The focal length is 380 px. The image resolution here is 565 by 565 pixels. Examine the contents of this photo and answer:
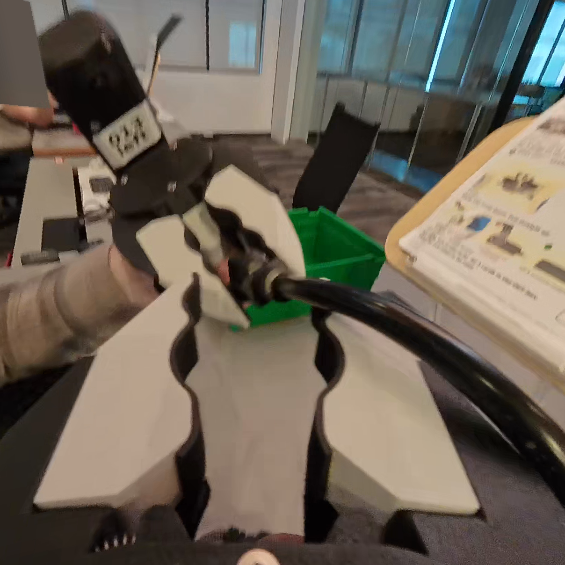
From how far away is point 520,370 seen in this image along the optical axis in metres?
0.582

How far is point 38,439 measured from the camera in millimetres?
66

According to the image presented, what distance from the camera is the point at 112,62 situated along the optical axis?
196mm

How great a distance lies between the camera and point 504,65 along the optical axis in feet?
15.750

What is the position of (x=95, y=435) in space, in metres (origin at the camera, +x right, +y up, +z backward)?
(-0.036, -0.030, -0.068)

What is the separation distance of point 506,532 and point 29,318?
1.391 feet

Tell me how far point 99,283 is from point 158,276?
7.58 inches

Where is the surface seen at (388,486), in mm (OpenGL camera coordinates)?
(18, -36, -63)

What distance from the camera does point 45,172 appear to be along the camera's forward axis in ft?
4.841

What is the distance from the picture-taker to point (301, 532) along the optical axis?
335mm

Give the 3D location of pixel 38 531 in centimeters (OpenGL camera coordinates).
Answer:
(-3.7, -3.8, -5.1)

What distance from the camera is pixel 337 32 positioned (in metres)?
5.199

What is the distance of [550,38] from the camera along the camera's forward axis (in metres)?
4.078

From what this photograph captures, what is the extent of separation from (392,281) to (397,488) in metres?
0.745

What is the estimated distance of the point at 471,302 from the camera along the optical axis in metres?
0.383
